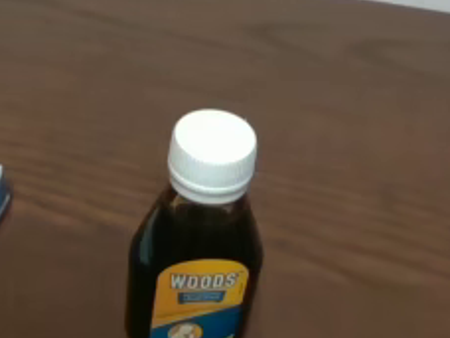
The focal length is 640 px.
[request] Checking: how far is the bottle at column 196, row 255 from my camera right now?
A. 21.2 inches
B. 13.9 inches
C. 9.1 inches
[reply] C
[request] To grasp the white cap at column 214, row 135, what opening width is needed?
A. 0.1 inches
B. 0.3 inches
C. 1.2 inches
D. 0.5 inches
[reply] C
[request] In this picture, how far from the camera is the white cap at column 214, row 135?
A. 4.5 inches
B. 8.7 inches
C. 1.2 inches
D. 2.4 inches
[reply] B
